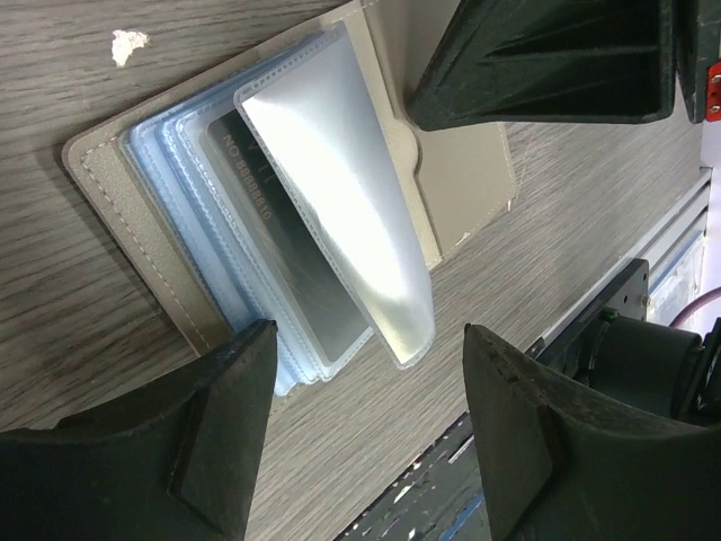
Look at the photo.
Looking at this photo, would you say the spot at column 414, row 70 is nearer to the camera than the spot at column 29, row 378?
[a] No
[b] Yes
[a] No
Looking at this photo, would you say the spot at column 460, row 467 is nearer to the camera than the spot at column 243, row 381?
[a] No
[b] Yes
[a] No
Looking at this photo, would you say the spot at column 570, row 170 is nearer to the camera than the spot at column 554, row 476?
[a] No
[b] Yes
[a] No
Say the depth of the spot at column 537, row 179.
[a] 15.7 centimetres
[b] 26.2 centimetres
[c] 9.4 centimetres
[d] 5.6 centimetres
[b] 26.2 centimetres
